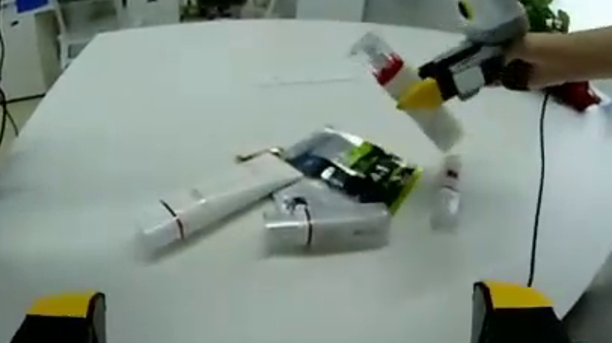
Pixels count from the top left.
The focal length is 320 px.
Held up as a printed transparency and seen from its printed side, which side of the bottle located at 394,75 would the white tube located at 180,214 be on, left or right?
A: right B: left
Answer: B
If the arm must grab whichever item is horizontally nearer the left edge of the image, which does it take, the white tube located at 180,214 or the bottle located at 394,75?
A: the bottle B: the white tube
Answer: B
